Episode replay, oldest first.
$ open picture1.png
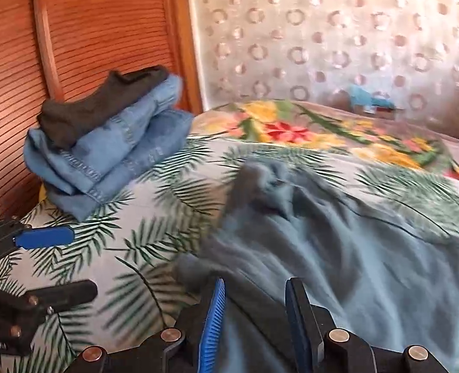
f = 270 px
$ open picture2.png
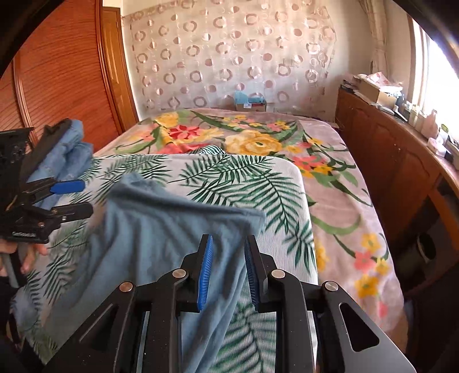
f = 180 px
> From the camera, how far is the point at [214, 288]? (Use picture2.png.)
Around 0.15 metres
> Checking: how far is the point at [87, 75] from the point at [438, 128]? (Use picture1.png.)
Around 2.04 metres
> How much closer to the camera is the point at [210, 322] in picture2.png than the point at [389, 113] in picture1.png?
1.37 metres
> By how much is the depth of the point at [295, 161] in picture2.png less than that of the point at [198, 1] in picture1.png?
1.10 metres
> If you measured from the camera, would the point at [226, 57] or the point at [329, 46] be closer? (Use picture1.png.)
The point at [329, 46]
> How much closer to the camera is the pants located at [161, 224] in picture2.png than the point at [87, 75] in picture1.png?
0.62 metres
